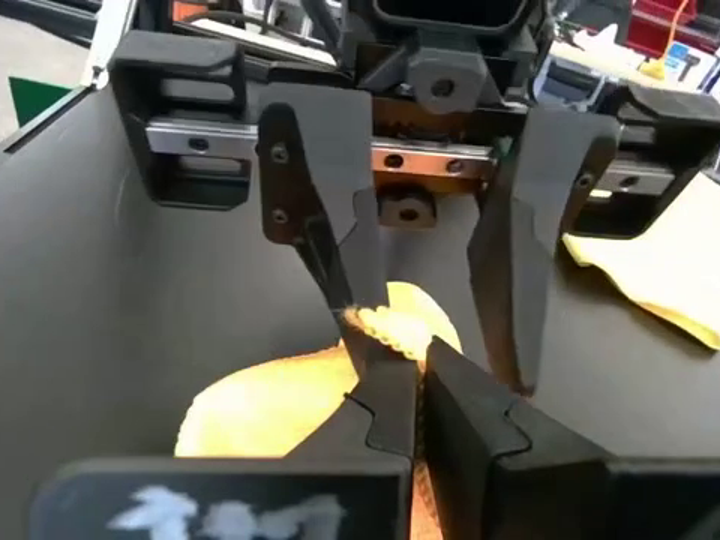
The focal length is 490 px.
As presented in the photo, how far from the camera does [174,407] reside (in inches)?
7.95

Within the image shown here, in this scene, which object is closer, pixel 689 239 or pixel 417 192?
pixel 417 192

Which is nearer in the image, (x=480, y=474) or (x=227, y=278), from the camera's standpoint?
(x=480, y=474)

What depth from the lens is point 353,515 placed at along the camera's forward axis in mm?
35

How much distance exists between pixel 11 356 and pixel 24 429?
0.121ft

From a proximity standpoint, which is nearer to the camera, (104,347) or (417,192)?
(417,192)

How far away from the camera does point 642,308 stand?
0.366 m

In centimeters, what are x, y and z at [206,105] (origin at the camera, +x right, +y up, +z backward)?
(-4.6, 4.9, -14.5)

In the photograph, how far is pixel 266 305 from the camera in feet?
0.860

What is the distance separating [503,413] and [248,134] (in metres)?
0.116

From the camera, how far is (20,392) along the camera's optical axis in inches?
7.44

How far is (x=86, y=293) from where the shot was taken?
0.770 ft

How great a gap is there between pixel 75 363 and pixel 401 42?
0.181 m

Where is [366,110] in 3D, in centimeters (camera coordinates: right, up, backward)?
(0.2, 4.5, -13.7)

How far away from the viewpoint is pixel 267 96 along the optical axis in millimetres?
133

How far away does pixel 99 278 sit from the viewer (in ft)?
0.802

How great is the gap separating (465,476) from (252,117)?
12.3 cm

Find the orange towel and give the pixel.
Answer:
(392,324)
